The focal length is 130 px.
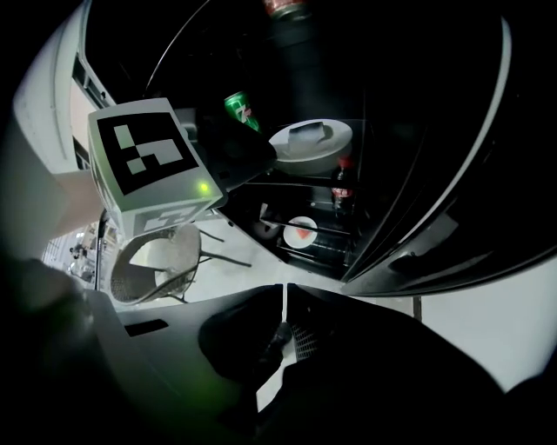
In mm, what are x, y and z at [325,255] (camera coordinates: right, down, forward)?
(221, 175, 656)

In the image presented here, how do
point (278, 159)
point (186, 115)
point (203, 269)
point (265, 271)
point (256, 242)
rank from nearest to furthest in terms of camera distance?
point (186, 115) → point (278, 159) → point (256, 242) → point (265, 271) → point (203, 269)

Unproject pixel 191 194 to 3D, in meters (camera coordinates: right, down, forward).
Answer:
(-0.054, -0.016, 0.068)

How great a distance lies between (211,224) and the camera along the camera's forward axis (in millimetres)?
1179

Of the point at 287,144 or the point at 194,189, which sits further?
the point at 287,144

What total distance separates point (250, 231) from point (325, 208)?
1.199 ft

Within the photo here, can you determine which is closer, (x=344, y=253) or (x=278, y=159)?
(x=278, y=159)

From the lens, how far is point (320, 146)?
0.181 m

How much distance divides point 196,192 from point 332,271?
69.9 cm

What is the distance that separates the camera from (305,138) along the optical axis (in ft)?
0.633

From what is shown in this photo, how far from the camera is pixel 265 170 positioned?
16.1 centimetres

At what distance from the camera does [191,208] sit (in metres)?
0.080

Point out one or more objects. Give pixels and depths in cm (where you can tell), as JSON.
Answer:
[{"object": "dark bottle", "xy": [342, 192]}, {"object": "green can", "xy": [237, 108], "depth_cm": 21.2}]

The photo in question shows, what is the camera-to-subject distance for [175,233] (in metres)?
0.732

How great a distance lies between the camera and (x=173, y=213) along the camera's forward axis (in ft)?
0.233

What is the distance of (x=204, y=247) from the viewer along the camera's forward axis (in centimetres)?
109.8

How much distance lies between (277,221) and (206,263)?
93.6cm

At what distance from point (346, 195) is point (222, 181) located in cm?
26.7
